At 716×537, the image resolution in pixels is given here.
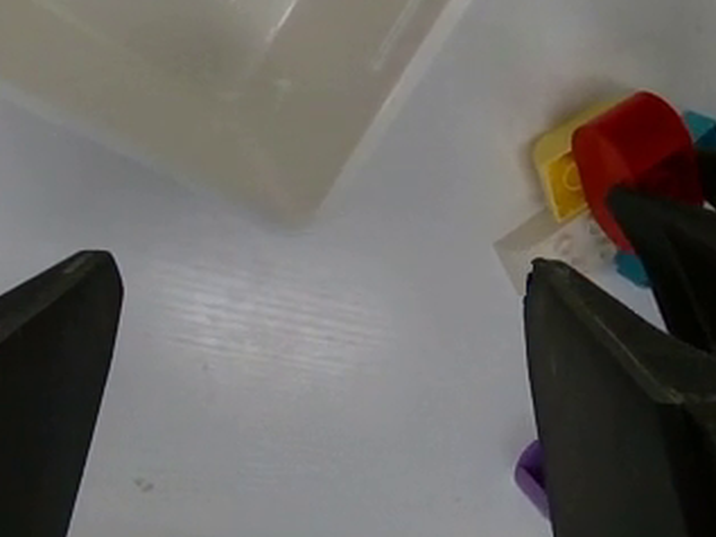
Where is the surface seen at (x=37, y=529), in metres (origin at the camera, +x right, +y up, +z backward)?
(-0.041, -0.033, -0.117)

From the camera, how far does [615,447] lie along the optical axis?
0.321 ft

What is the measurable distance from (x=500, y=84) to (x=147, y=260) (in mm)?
166

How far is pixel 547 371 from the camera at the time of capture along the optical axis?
0.428 ft

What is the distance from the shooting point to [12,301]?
4.66 inches

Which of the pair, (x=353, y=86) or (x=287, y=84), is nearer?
(x=353, y=86)

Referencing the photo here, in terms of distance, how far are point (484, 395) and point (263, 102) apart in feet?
0.671

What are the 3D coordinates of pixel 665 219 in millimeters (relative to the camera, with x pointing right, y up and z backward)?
(113, 18, -327)

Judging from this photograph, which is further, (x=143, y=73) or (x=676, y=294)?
(x=676, y=294)

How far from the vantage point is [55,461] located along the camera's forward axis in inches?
4.85

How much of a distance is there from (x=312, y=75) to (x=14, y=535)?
214 millimetres

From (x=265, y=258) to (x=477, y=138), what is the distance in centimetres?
10.6

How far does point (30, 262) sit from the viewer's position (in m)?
0.330

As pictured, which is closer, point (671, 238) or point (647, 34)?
point (671, 238)

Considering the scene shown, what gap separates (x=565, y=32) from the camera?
381mm

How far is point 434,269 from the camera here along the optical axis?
0.407m

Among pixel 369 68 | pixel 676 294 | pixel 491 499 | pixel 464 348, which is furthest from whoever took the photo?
pixel 491 499

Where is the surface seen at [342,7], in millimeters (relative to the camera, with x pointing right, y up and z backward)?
(-5, 90, -300)

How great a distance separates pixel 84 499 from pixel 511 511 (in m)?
0.229

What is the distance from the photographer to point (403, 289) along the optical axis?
405 millimetres

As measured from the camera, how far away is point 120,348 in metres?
0.360

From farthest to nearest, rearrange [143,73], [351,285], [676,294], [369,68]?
[351,285] → [676,294] → [143,73] → [369,68]

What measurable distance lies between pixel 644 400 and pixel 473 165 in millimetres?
309
